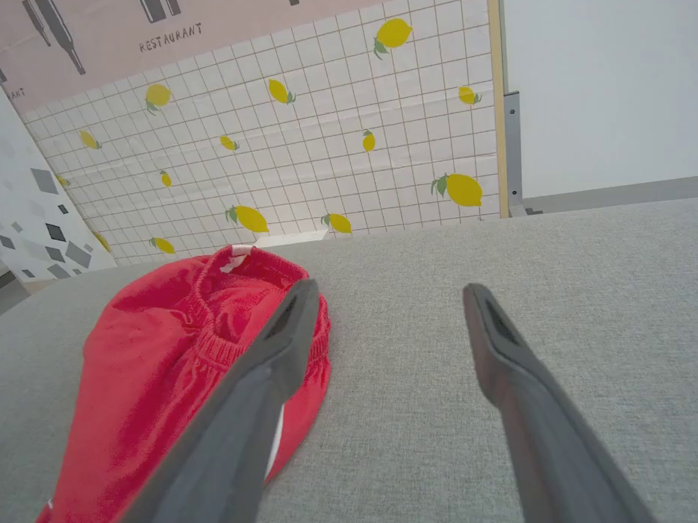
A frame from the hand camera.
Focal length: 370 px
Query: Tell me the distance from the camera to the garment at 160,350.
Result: approx. 10.1 inches
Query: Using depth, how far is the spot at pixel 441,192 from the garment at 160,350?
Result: approx. 29.3 inches
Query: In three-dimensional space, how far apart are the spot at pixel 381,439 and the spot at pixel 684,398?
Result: approx. 6.3 inches
